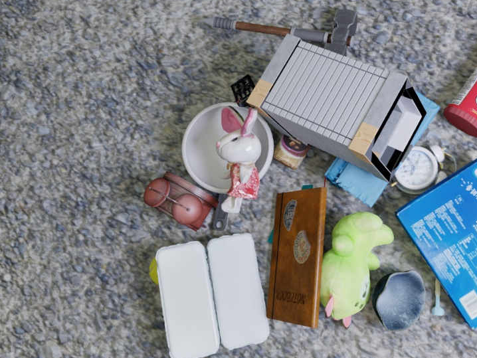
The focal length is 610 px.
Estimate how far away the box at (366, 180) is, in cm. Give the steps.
Endpoints: (418, 92), (348, 193)
True size ≈ 22.9 cm
Size in the image = √((418 - 348)² + (193 - 92)²) = 123 px
Distance = focal length · true size / size in the image = 610 · 22.9 / 123 = 113.6 cm
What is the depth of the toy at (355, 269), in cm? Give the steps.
Endpoints: (371, 212), (327, 317)
True size ≈ 20.1 cm
Size in the image = √((371 - 327)² + (317 - 212)²) = 114 px
Distance = focal length · true size / size in the image = 610 · 20.1 / 114 = 107.6 cm
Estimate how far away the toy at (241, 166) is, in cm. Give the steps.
Endpoints: (254, 109), (230, 213)
True size ≈ 19.3 cm
Size in the image = √((254 - 230)² + (213 - 109)²) = 107 px
Distance = focal length · true size / size in the image = 610 · 19.3 / 107 = 110.0 cm
